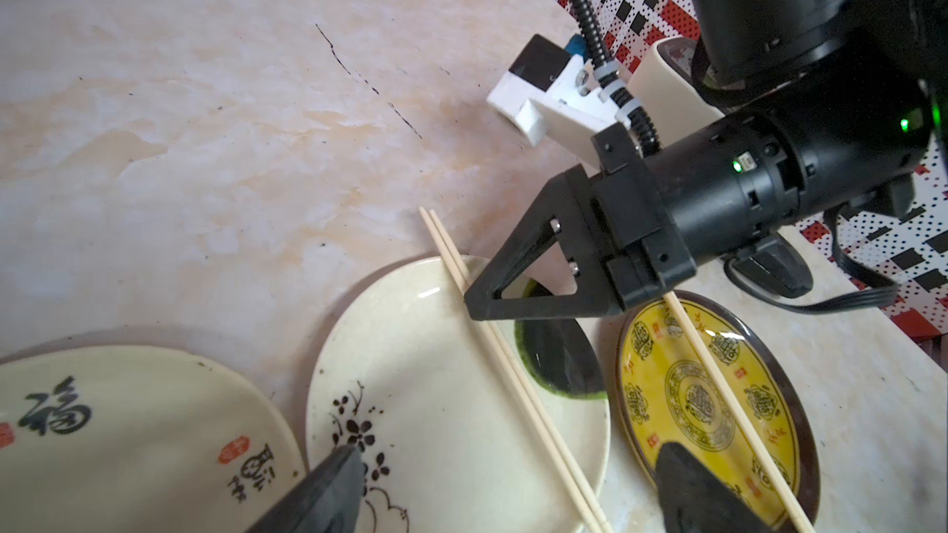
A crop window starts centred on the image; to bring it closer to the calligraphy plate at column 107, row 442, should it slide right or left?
Left

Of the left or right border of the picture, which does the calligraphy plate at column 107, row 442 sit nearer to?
Left

